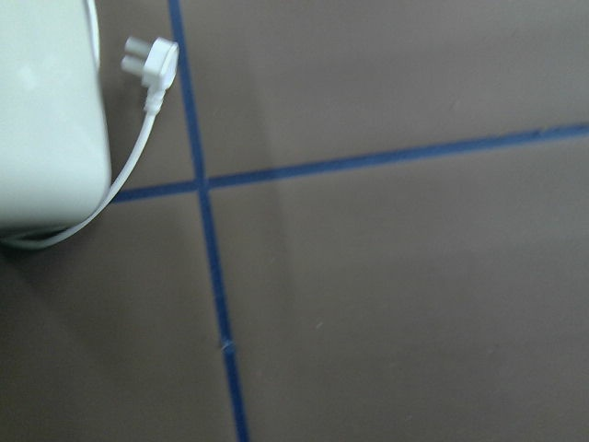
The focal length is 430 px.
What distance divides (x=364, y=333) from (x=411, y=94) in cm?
19.1

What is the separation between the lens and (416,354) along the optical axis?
1.095 feet

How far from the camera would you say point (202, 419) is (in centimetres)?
35.2

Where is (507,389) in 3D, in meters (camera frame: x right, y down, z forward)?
(0.163, 0.127, 0.327)

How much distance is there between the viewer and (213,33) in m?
0.349

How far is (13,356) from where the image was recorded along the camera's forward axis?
1.213ft

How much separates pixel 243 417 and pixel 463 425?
17.3cm

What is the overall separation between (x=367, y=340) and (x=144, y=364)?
0.610ft

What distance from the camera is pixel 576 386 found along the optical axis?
32.1 cm

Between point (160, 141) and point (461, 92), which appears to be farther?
point (160, 141)

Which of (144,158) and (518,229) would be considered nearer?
(518,229)

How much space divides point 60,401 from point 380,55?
392 millimetres

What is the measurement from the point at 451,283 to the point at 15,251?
36.5 cm

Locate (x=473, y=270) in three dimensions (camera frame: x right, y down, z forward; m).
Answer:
(0.137, 0.036, 0.329)

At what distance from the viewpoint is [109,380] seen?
1.183ft

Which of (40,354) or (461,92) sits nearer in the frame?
(461,92)

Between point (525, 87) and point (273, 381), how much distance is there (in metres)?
0.301

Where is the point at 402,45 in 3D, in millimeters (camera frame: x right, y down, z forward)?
(84, -138, 333)

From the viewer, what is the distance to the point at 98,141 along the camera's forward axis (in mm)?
326

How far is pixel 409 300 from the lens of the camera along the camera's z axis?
334 mm

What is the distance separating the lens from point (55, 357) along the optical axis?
0.366m
